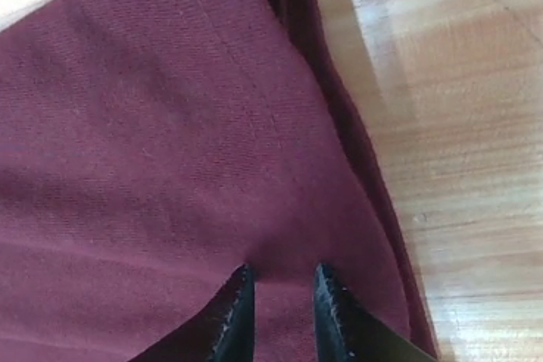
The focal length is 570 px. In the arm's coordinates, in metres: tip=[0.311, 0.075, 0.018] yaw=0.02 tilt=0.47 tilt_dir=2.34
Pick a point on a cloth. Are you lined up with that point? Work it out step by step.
Cloth: at (44, 149)
Going straight down, the gripper lands at: (290, 272)
Offset right in the picture ≈ -0.070 m
Offset up in the picture ≈ 0.027 m
Picture right, in the arm's axes = (cos(yaw), sin(yaw)) = (cos(0.02), sin(0.02)) = (1.000, 0.020)
Picture up, in the arm's axes = (-sin(yaw), cos(yaw)) = (-0.020, 1.000)
Move = offset right × picture right + offset up × picture up = -0.070 × (1.000, 0.020) + 0.027 × (-0.020, 1.000) = (-0.071, 0.026) m
Target = tip + move = (0.311, 0.075) + (-0.071, 0.026) = (0.240, 0.101) m
Length of the move = √((-0.071)² + 0.026²) = 0.076 m
Lined up (within 0.02 m)? 0.076 ≥ 0.02, so no
